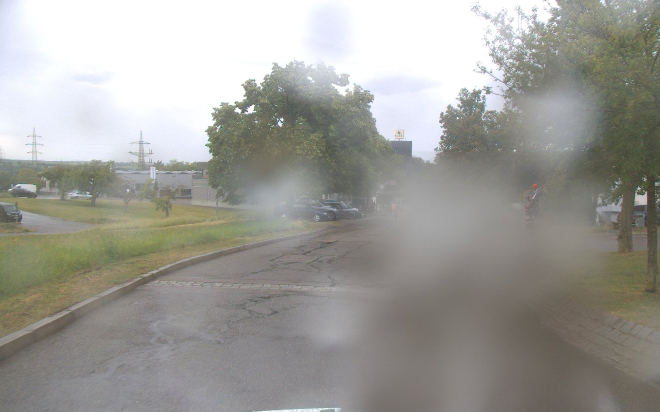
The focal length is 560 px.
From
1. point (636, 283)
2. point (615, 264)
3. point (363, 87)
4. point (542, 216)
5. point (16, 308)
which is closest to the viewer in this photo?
point (16, 308)

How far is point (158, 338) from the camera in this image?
6.29 metres

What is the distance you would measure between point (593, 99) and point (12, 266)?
9.19 metres

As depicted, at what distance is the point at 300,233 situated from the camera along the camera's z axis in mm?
22228

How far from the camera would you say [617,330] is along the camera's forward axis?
6828mm

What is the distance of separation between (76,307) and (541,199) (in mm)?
48738

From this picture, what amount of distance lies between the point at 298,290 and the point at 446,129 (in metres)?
23.8

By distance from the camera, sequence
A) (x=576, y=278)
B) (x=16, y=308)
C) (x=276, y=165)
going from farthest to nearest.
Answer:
(x=276, y=165), (x=576, y=278), (x=16, y=308)

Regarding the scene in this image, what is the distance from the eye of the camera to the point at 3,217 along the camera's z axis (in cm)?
6170

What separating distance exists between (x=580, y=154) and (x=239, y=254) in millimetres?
9311

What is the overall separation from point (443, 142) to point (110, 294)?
26.7 metres

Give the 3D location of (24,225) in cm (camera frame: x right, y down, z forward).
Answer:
(-3088, 217, 5523)

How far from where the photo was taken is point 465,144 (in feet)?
99.7

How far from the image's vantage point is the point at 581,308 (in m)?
7.93

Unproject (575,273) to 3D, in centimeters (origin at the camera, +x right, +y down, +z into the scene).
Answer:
(491, 137, 1133)

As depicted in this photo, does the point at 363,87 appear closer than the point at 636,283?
No

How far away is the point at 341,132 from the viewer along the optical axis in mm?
32882

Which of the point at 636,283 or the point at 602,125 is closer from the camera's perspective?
the point at 602,125

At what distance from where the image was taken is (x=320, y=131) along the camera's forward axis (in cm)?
3173

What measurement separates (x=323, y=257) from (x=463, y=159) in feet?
62.9

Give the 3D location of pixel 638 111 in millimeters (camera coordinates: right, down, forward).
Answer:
(4204, -1212, 7692)

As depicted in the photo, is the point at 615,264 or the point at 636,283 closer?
the point at 636,283

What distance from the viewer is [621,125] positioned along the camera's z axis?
853 cm
